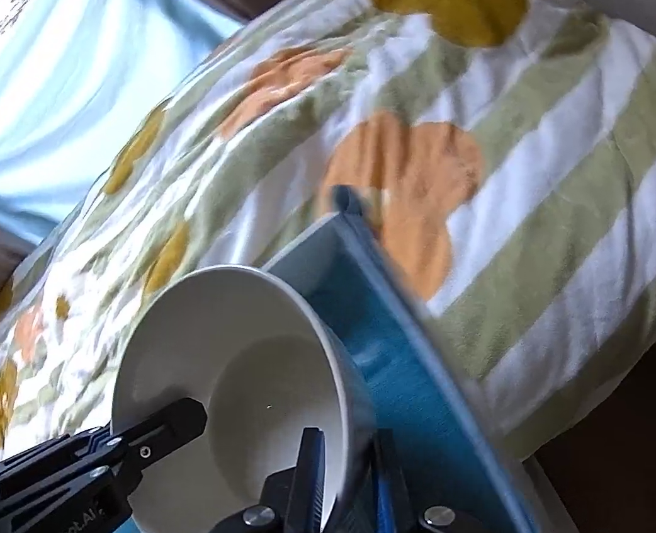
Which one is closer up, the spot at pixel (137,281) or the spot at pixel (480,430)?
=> Should be the spot at pixel (480,430).
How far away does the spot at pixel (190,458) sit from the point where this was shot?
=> I'd say 15.5 centimetres.
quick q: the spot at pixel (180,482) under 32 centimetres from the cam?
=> yes
